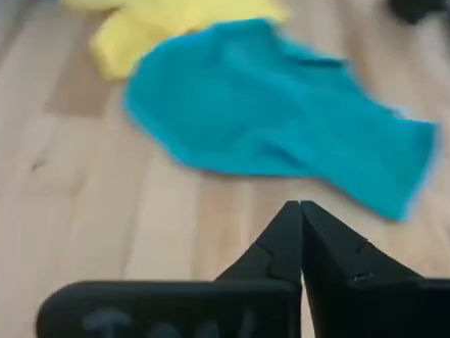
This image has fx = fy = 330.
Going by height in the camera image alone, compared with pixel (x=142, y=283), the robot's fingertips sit higher.
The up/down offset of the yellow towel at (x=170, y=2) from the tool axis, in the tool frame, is 8.8 cm up.
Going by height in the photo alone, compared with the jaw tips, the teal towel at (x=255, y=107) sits higher.
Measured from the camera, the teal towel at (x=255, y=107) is 32.6 cm away.
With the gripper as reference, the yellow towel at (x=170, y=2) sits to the left.
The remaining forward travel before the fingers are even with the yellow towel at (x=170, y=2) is 31.2 cm.
